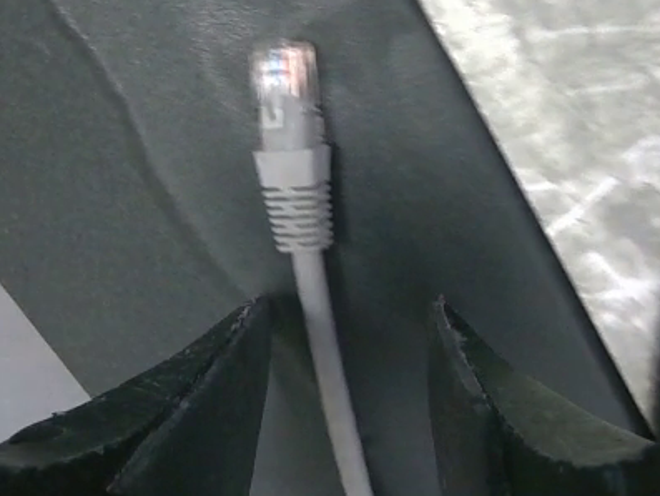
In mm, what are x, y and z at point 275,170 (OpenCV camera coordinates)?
(-11, -16, 139)

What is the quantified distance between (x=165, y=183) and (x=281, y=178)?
0.029 metres

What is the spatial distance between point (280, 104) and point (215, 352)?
54 mm

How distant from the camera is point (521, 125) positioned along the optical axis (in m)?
0.136

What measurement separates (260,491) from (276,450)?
1.5cm

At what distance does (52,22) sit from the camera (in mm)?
142

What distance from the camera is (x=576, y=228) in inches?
5.57

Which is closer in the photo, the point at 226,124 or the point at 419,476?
the point at 226,124

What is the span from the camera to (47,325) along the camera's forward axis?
168mm

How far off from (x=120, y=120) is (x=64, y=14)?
2.5 centimetres

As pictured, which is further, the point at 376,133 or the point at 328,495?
the point at 328,495

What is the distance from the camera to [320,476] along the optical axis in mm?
171

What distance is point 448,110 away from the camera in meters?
0.137

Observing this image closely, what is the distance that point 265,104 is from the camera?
0.451 ft

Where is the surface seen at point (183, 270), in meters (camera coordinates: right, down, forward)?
(-0.034, 0.005, 0.157)

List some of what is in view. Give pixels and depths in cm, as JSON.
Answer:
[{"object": "grey plug", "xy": [291, 158], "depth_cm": 13.8}]

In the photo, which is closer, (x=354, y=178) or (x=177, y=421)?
(x=177, y=421)

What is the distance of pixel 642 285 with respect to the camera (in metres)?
0.143
